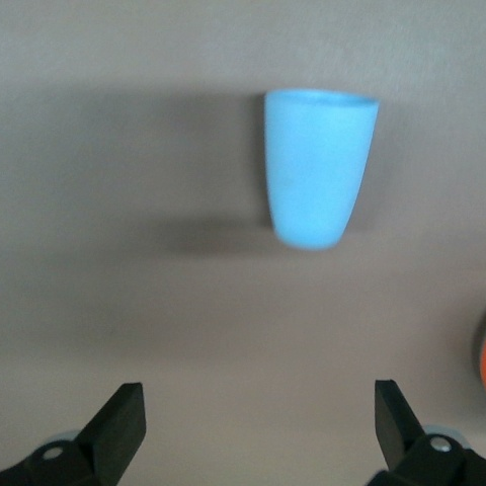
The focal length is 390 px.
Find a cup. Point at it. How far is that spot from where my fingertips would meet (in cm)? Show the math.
Where the fingertips would meet: pixel (260, 387), depth ≈ 16.4 cm
Cup: pixel (316, 167), depth ≈ 25.5 cm
Forward = object depth - fingertip depth = 25.5 - 16.4 = 9.1 cm
Right of the fingertips ≈ 3.1 cm
Down from the fingertips ≈ -11.0 cm
Total distance = sqrt(forward^2 + right^2 + down^2) = sqrt(9.1^2 + 3.1^2 + (-11.0)^2) = 14.6 cm
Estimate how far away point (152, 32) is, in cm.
29.0
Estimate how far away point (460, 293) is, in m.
0.367
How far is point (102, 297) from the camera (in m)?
0.374
